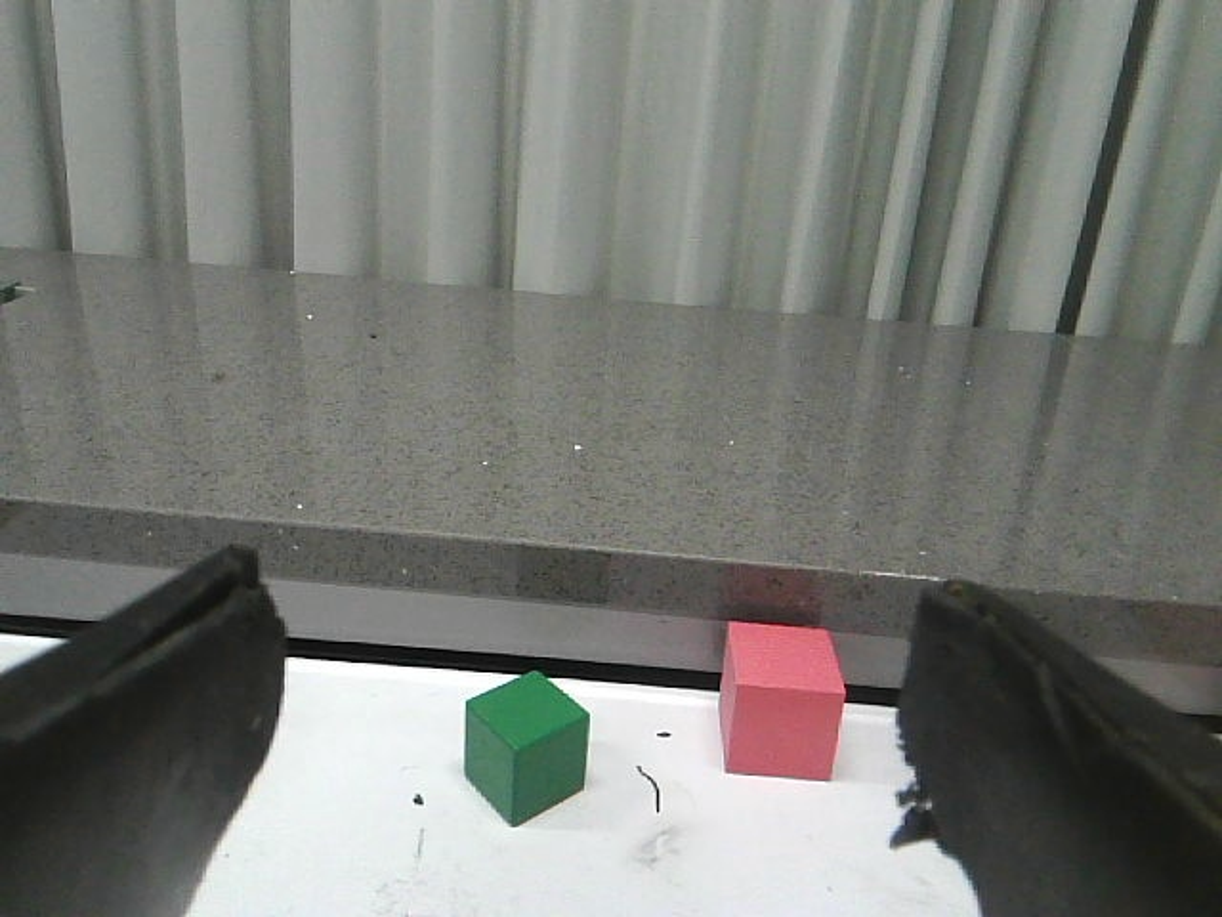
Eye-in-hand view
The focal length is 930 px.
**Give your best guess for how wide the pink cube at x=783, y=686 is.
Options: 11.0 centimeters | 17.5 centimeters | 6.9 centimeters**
6.9 centimeters

